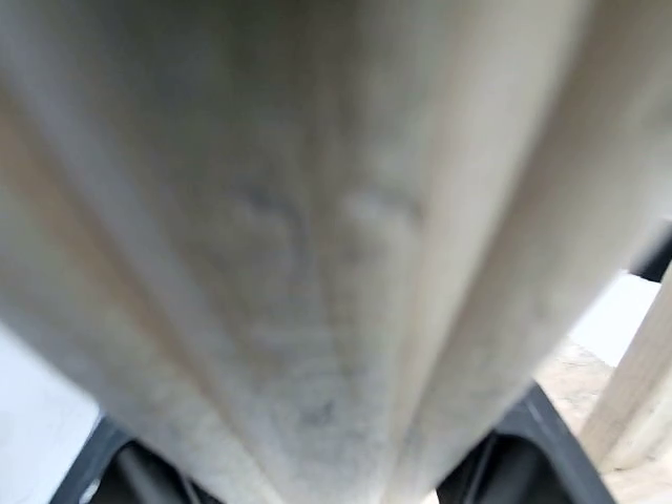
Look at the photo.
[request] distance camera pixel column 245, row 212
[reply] 46 millimeters
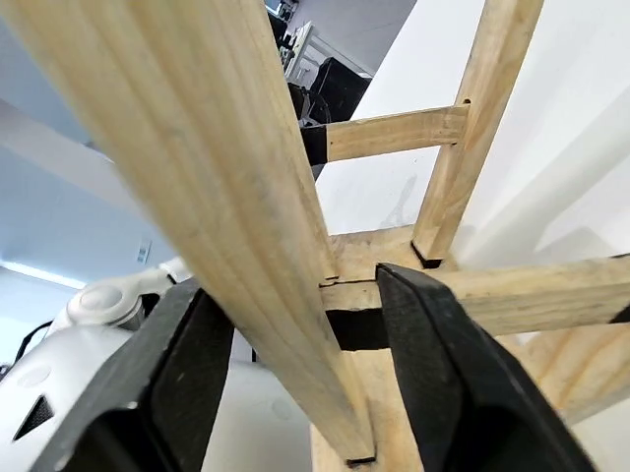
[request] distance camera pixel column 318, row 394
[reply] 104 millimeters
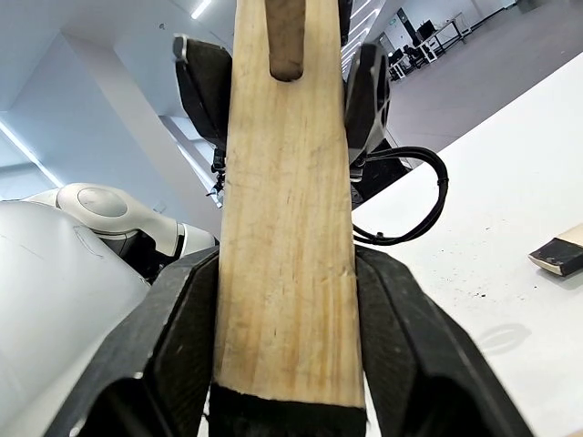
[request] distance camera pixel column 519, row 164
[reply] 388 millimeters
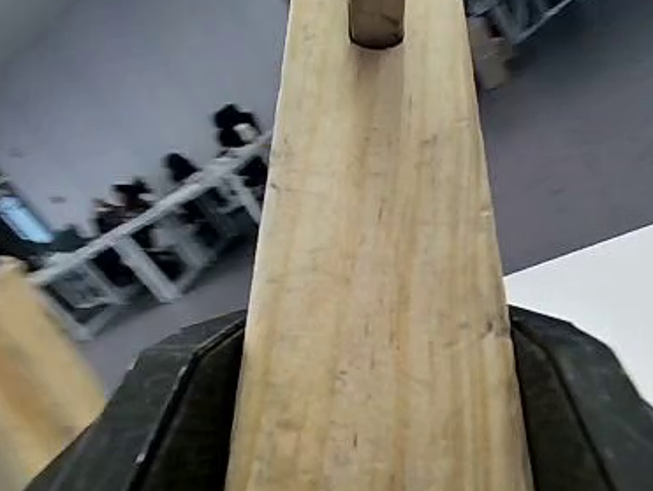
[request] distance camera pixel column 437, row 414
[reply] 70 millimeters
